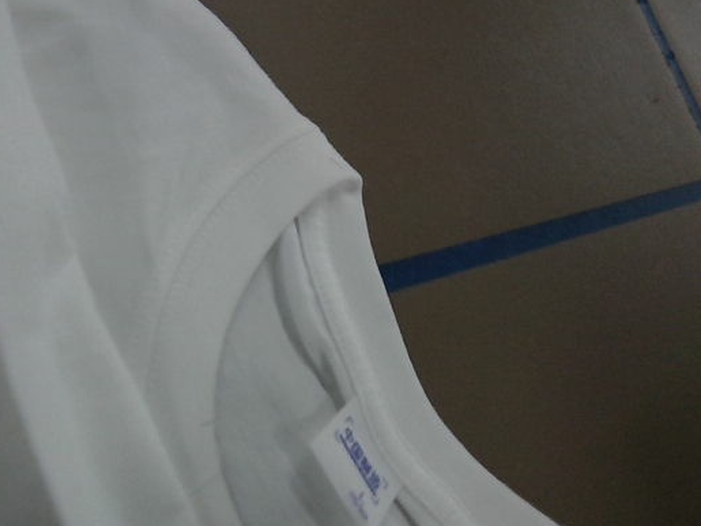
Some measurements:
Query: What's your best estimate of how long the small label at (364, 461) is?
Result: ~3.2 cm
